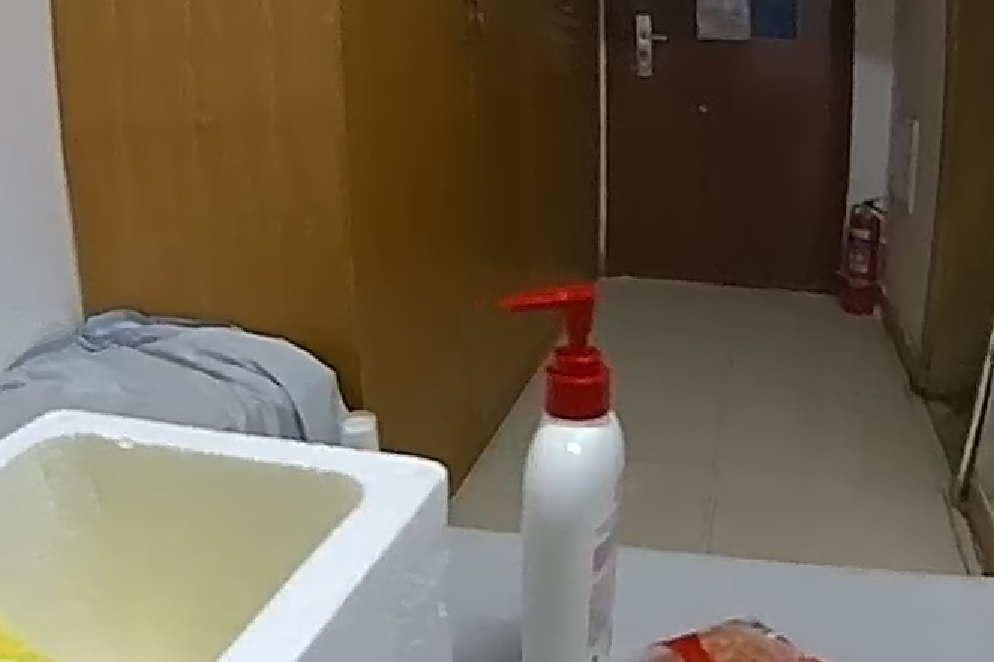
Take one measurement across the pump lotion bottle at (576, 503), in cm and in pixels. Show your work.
Real span ≈ 4.1 cm
Opposite edges: (521, 506), (617, 502)
Apparent span = √((617 - 521)² + (506 - 502)²) = 96 px
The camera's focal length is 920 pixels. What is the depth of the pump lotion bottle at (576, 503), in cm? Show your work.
Distance from the camera = focal length · real span / apparent span = 920 · 4.1 / 96 = 39.3 cm
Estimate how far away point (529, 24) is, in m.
2.49
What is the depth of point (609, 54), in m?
3.58
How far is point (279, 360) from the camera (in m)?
1.52
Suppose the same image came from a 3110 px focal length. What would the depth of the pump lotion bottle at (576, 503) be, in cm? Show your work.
Distance from the camera = focal length · real span / apparent span = 3110 · 4.1 / 96 = 132.8 cm
